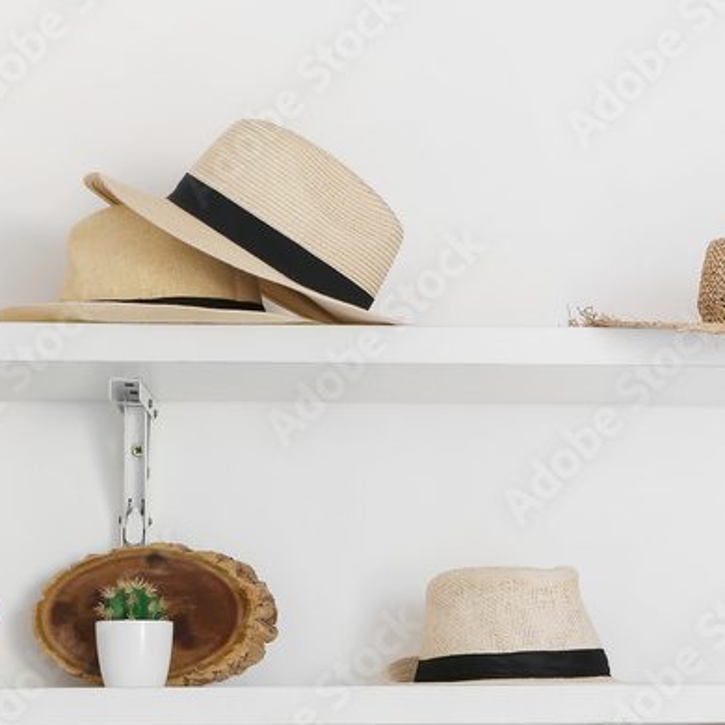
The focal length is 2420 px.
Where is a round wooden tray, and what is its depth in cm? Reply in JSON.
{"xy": [190, 599], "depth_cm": 194.6}
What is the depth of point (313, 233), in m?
1.879
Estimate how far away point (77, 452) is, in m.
2.036
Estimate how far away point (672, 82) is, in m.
2.075
